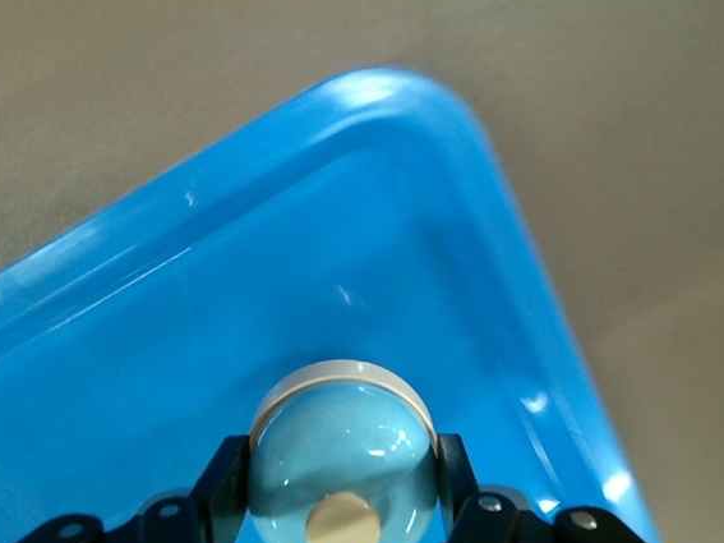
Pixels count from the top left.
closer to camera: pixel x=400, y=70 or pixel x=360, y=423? pixel x=360, y=423
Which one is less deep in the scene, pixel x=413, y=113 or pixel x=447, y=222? pixel x=413, y=113
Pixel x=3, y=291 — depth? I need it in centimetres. 14
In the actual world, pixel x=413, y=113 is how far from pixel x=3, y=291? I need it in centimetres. 13
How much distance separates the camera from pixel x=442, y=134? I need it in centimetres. 15
